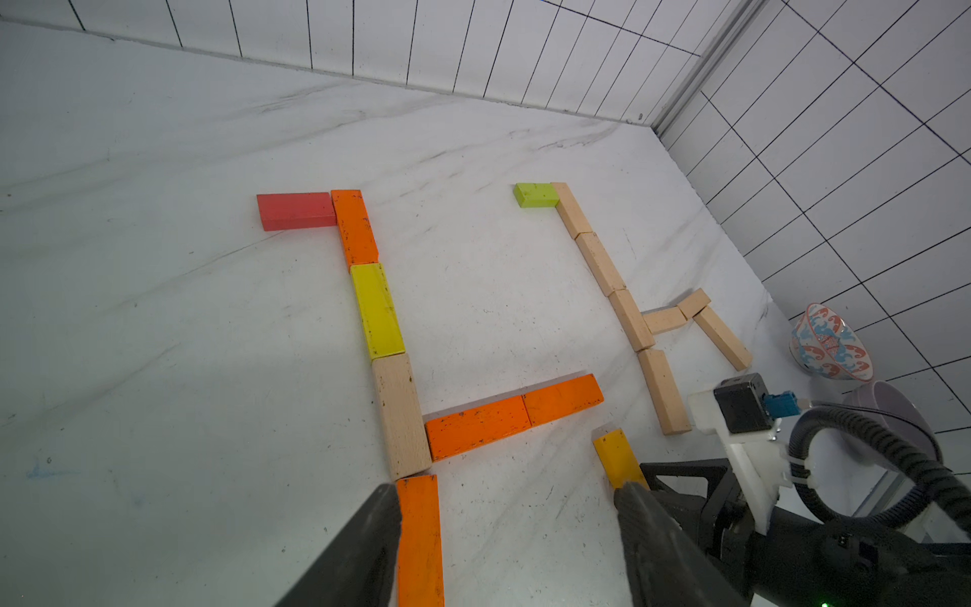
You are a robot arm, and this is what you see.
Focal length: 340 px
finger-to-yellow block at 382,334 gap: 220 mm
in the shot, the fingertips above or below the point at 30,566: above
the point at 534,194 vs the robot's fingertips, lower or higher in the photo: higher
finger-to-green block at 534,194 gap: 415 mm
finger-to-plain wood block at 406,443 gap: 185 mm
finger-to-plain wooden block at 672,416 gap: 336 mm
